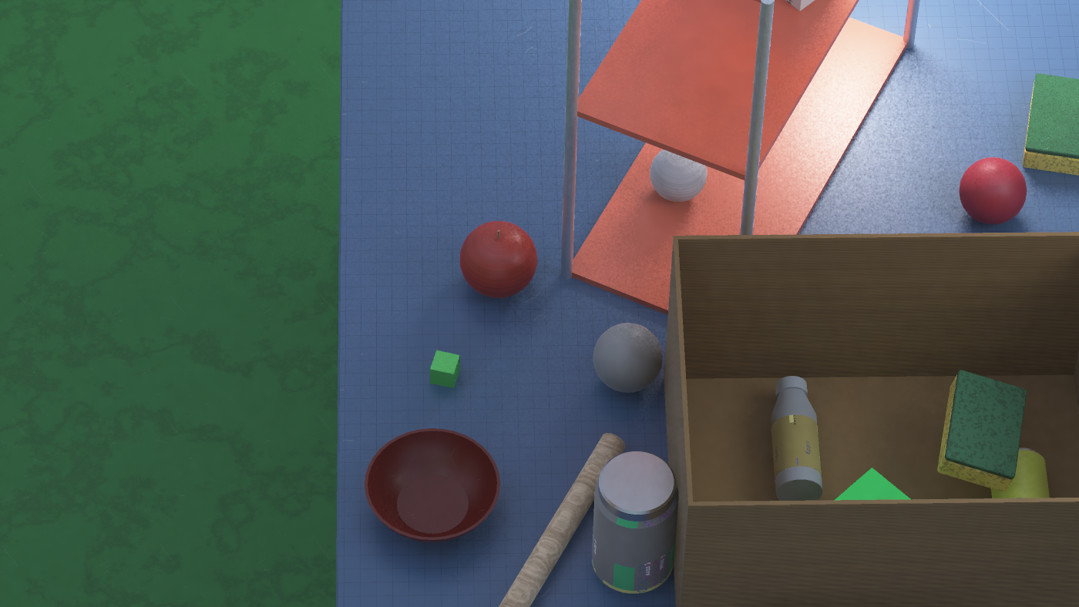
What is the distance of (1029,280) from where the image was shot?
3.565 m

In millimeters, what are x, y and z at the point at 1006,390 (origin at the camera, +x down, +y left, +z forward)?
(81, -437, 3572)

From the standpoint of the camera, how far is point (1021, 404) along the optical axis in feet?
11.700

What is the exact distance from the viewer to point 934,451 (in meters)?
3.628

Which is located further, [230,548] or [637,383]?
[230,548]

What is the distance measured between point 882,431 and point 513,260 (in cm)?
39.1

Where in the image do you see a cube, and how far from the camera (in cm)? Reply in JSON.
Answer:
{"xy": [445, 369], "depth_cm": 365.3}

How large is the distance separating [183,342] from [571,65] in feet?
3.629

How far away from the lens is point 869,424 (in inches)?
143.53

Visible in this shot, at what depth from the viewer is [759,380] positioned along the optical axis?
12.061 ft

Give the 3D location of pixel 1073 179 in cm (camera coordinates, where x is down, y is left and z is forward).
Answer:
(-12.4, -53.7, 383.7)

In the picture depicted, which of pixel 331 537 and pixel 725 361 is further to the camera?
pixel 331 537

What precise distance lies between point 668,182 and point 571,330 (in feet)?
0.598

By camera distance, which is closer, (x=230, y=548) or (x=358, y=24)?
(x=358, y=24)

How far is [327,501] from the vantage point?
14.235 ft

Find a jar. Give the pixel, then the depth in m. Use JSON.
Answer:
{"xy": [634, 522], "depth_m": 3.436}

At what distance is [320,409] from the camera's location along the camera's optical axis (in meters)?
4.416

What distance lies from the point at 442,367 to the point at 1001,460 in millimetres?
542

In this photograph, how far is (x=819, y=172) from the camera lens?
3.828 metres
